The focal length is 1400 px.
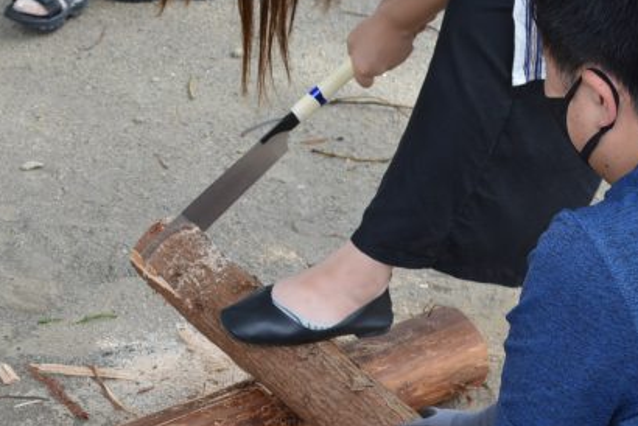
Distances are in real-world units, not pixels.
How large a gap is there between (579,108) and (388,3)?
833 millimetres

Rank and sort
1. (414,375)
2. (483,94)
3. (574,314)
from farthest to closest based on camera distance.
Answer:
(414,375)
(483,94)
(574,314)

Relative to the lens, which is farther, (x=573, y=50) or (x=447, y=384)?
(x=447, y=384)

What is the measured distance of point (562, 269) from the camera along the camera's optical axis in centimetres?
162

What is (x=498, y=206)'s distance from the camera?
2.43m

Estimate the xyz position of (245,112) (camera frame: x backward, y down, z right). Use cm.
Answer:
(-399, -29, -21)

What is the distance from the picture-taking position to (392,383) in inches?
109

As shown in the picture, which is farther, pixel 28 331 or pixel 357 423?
pixel 28 331

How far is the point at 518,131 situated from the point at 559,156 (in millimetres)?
97

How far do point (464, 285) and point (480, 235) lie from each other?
2.91 feet

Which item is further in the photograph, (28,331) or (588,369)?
(28,331)

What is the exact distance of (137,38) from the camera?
4.32 meters

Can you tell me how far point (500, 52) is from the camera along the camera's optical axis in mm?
2326

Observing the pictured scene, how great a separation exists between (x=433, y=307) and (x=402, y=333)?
0.18m

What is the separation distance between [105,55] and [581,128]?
105 inches

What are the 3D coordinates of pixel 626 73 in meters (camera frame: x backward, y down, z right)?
(-1.69, -0.16, 0.36)

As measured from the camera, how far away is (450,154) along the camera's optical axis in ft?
7.84

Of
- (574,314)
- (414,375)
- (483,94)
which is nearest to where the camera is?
(574,314)

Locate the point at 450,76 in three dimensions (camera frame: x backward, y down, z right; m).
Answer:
(-2.36, -0.23, 0.22)

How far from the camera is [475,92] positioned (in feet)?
7.71

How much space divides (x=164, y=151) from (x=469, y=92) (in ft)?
5.09

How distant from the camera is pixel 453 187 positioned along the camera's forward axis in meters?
2.42

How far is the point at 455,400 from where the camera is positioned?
2.95 metres
